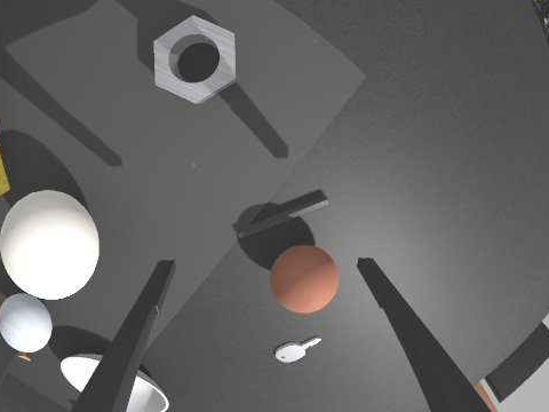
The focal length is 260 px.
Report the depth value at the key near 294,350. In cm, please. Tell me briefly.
Around 22 cm.
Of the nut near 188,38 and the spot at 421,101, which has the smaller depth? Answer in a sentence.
The nut near 188,38 is closer to the camera.
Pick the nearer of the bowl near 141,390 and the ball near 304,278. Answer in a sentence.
Pretty sure it's the ball.
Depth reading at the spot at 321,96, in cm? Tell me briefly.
Roughly 14 cm.
